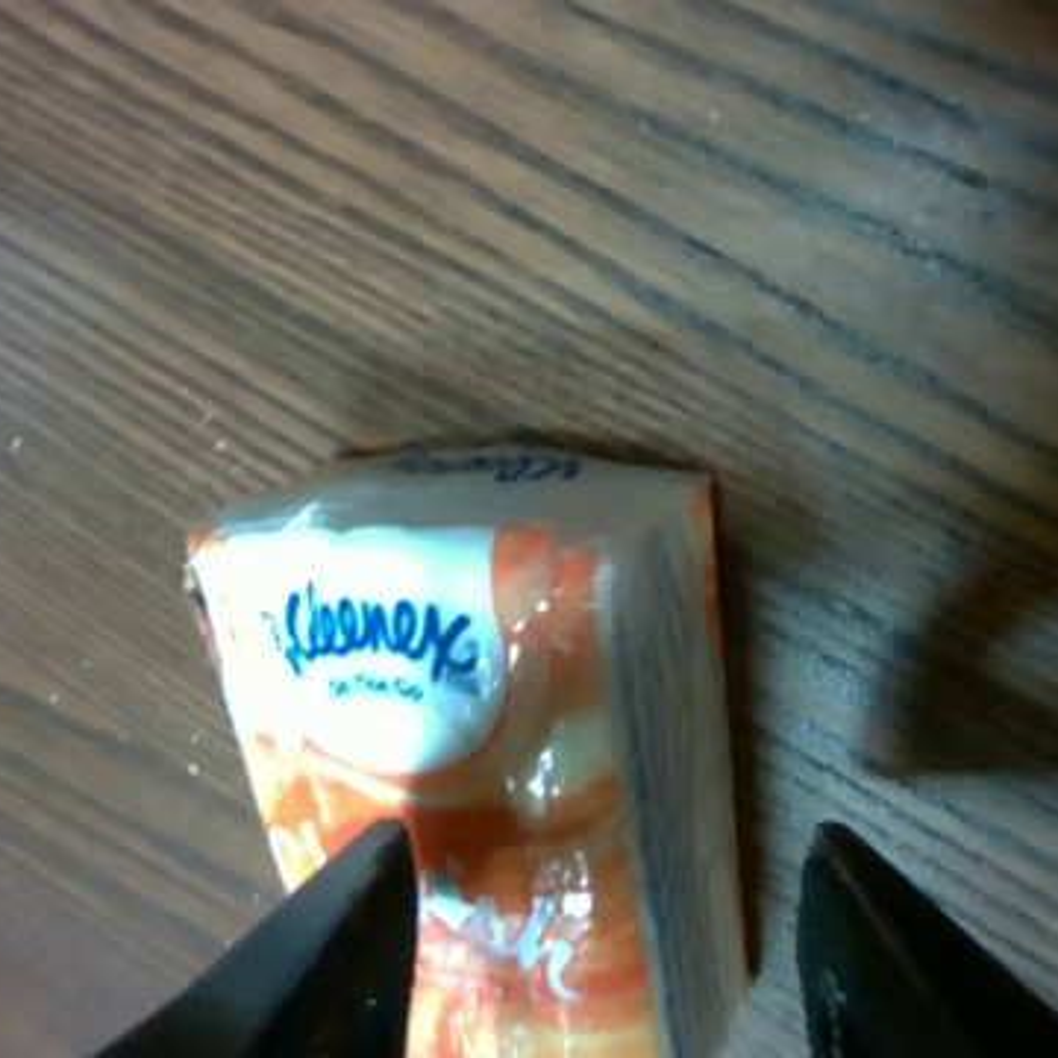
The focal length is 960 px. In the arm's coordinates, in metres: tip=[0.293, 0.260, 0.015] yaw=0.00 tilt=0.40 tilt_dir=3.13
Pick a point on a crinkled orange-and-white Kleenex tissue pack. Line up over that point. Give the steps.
Crinkled orange-and-white Kleenex tissue pack: at (456, 601)
Going straight down, the gripper lands at: (600, 875)
Gap right in the image ≈ -0.012 m
Gap up in the image ≈ 0.030 m
Image right, in the arm's axes = (cos(yaw), sin(yaw)) = (cos(0.00), sin(0.00)) = (1.000, 0.000)
Image up, in the arm's axes = (-sin(yaw), cos(yaw)) = (0.000, 1.000)
Move = gap right × image right + gap up × image up = -0.012 × (1.000, 0.000) + 0.030 × (0.000, 1.000) = (-0.012, 0.030) m
Target = tip + move = (0.293, 0.260) + (-0.012, 0.030) = (0.281, 0.290) m
Length of the move = √((-0.012)² + 0.030²) = 0.032 m
Lined up before moving (within 0.02 m)? 0.032 ≥ 0.02, so no
